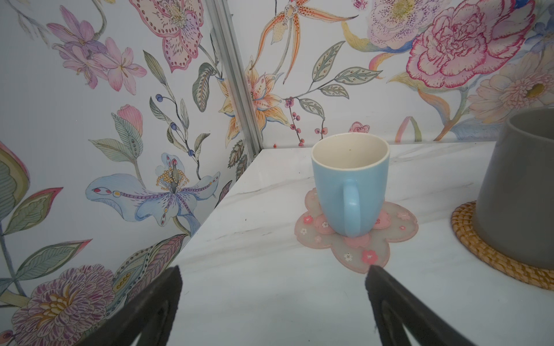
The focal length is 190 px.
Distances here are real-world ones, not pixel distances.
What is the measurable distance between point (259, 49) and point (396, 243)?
0.45 m

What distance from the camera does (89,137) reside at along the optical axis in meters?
0.24

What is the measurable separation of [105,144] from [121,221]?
10.2cm

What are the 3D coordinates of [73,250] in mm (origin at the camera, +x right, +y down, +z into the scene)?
(-239, 91, 231)

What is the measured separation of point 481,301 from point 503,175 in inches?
4.22

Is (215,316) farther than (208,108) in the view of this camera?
No

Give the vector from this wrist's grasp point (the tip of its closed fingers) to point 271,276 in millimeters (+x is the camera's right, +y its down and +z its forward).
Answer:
(-2, 69, 138)

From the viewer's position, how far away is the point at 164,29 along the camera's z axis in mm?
332

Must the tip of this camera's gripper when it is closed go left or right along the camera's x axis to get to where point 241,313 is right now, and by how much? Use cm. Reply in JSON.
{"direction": "left", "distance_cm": 3.3}

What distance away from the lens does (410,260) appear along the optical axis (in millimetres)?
211

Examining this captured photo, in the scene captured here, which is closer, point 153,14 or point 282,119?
point 153,14

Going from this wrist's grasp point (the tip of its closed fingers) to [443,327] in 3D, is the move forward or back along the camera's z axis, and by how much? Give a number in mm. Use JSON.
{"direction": "back", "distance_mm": 35}

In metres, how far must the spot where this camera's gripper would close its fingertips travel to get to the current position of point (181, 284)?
0.05

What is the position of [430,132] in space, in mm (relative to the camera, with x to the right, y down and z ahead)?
(338, -72, 418)

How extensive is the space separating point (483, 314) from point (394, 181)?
7.17 inches

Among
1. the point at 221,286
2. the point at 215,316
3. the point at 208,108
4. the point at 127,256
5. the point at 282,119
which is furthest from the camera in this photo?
the point at 282,119

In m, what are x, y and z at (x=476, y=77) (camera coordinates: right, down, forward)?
(0.366, -0.152, 0.349)

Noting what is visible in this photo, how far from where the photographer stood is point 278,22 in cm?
41.7

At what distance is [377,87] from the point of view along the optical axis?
41.1 cm

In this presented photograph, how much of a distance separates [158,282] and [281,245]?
0.20m

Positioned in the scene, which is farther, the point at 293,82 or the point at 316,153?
the point at 293,82

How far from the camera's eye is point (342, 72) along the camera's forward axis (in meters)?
0.42

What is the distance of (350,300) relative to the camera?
0.629ft

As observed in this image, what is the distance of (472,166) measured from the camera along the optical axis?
306mm

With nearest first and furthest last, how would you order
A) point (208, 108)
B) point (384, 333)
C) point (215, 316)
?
point (384, 333)
point (215, 316)
point (208, 108)

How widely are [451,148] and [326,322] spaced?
0.37 m

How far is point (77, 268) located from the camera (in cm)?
23.4
